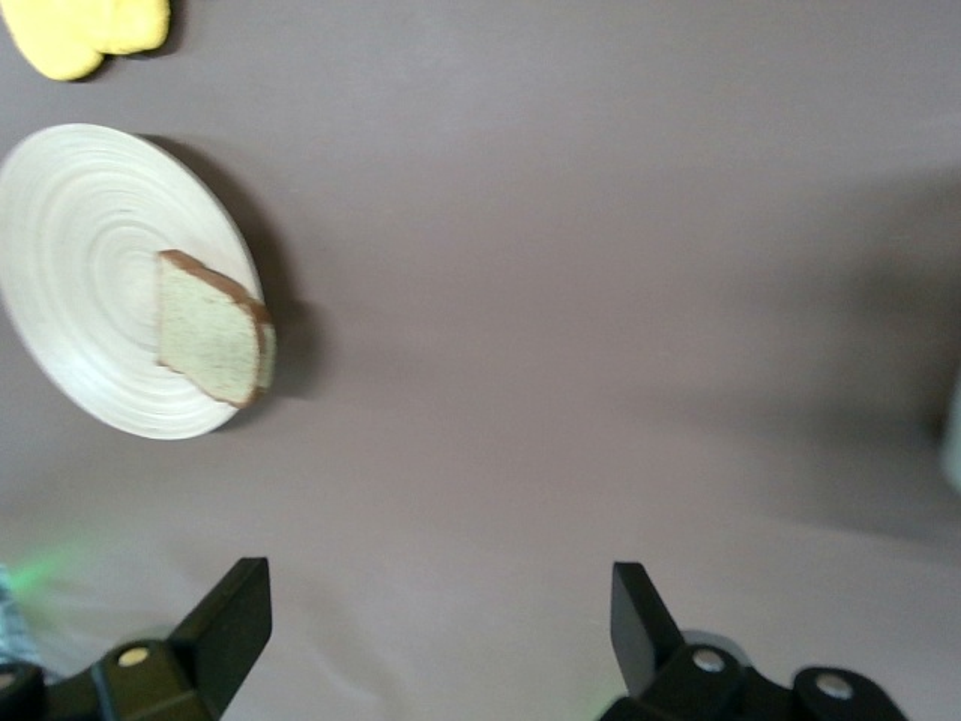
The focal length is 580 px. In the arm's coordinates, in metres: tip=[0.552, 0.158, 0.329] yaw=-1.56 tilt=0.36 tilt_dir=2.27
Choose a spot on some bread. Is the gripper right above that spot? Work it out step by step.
Bread: at (215, 329)
Where the gripper would land: (581, 302)
Gap right in the image ≈ -0.307 m
Gap up in the image ≈ -0.028 m
Image right, in the arm's axes = (cos(yaw), sin(yaw)) = (cos(-1.56), sin(-1.56)) = (0.011, -1.000)
Image up, in the arm's axes = (-sin(yaw), cos(yaw)) = (1.000, 0.011)
Move = gap right × image right + gap up × image up = -0.307 × (0.011, -1.000) + (-0.028) × (1.000, 0.011) = (-0.031, 0.307) m
New position = tip + move = (0.552, 0.158) + (-0.031, 0.307) = (0.521, 0.465) m
Length of the move = √((-0.031)² + 0.307²) = 0.309 m
Lined up (within 0.02 m)? 0.309 ≥ 0.02, so no
